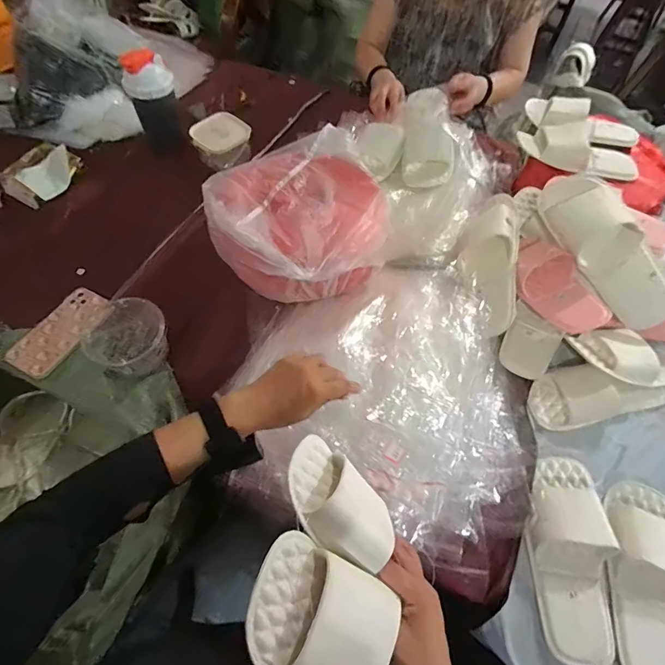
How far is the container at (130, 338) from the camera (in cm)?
61.8
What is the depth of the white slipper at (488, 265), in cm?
70.2
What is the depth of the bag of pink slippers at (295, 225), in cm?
69.4
